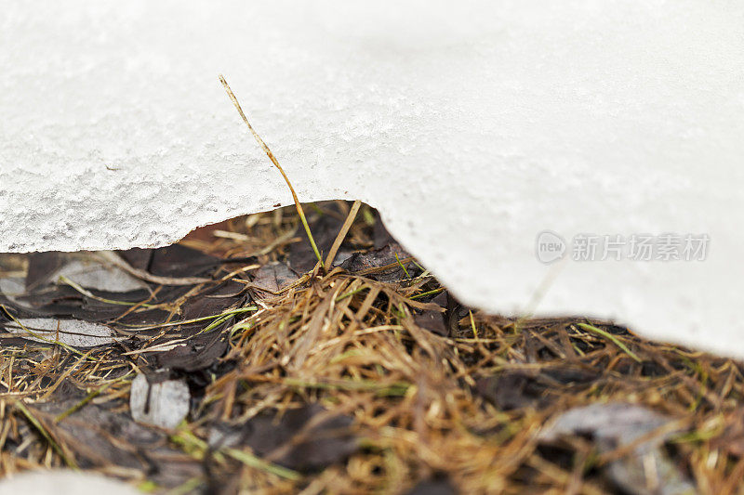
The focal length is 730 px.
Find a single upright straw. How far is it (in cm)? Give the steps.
Location: (277, 165)
Edge pixels: (221, 74), (324, 269)
Size in pixels = sqrt((324 - 221)^2 + (269 - 74)^2) = 221 px
Physical size ≈ 8.5 cm
Distance = focal length * physical size / size in pixels = 730 * 8.5 / 221 = 28.1 cm
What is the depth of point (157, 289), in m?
0.326
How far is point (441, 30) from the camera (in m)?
0.287
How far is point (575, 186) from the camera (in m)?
0.248
